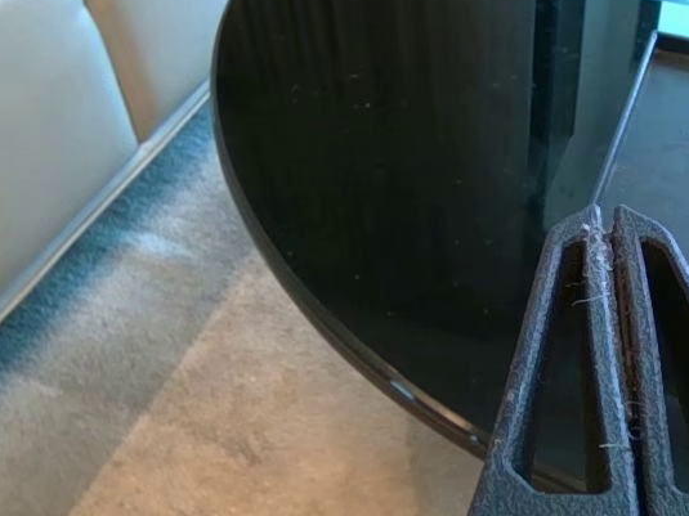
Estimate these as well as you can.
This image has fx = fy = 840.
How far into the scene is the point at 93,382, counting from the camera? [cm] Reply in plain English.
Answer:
In this image, the depth of the point at 93,382 is roughly 103.8 cm.
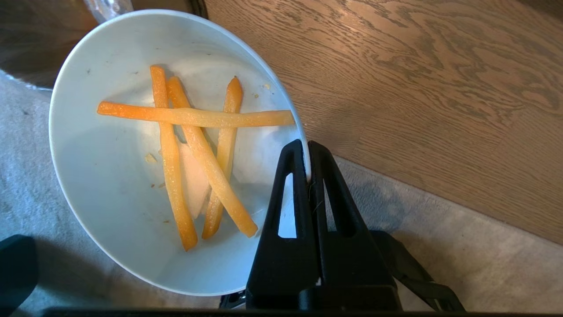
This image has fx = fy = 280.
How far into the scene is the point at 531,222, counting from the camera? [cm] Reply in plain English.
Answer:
In this image, the depth of the point at 531,222 is roughly 73.9 cm.
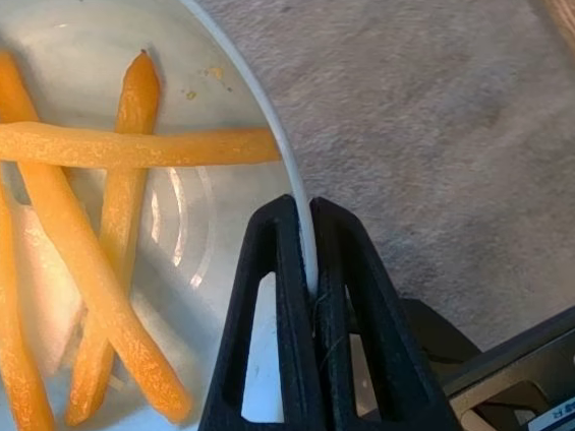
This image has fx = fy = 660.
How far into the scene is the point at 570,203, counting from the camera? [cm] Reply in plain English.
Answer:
In this image, the depth of the point at 570,203 is roughly 75.4 cm.
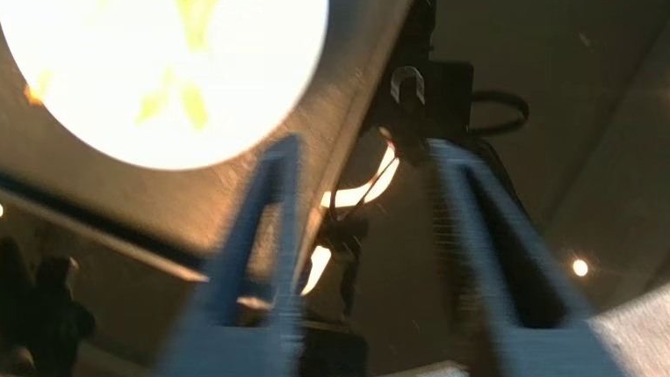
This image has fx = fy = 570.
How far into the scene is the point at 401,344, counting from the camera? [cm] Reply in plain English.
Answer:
In this image, the depth of the point at 401,344 is roughly 27.2 cm.
